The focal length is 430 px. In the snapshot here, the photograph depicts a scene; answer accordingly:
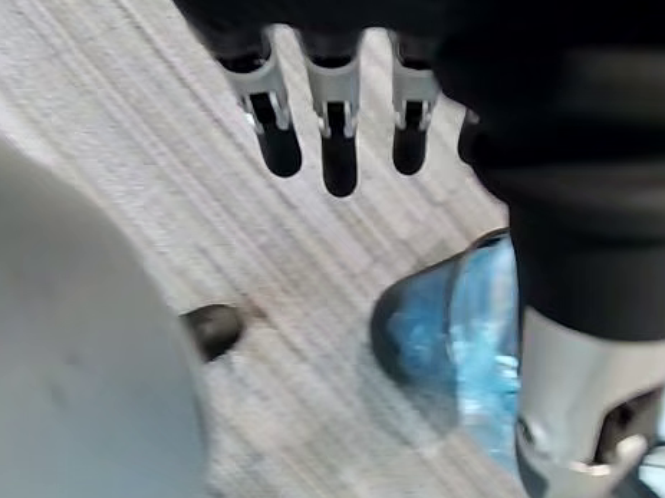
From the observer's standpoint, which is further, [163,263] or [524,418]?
[163,263]

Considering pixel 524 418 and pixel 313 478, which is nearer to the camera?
pixel 524 418

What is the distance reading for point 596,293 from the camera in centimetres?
5.0

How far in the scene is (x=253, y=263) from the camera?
1.966ft

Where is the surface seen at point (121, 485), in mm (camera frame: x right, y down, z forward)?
(-76, 86, 167)

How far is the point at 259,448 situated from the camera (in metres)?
0.555

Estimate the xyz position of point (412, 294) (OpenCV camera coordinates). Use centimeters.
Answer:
(10.8, 6.0, 56.6)

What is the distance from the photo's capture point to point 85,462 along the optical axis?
157 millimetres

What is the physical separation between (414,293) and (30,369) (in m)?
0.460

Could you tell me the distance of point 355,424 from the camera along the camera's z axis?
1.962ft

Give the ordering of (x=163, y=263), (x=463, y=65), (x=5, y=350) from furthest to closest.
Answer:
(x=163, y=263) → (x=5, y=350) → (x=463, y=65)

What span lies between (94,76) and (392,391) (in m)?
0.568

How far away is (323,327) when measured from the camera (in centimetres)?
61.2

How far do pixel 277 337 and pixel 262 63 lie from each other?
49.7cm

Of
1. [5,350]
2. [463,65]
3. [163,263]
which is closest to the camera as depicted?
[463,65]

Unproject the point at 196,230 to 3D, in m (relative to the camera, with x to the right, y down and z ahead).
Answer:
(-0.172, -0.024, 0.585)

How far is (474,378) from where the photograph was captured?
361 millimetres

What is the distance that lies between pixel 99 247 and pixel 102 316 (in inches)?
1.23

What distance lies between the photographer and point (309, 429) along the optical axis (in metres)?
0.577

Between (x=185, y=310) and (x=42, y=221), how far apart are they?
40.5 centimetres

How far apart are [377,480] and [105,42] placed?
2.222 ft

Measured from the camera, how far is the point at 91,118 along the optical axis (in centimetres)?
57.5

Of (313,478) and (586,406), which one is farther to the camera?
(313,478)
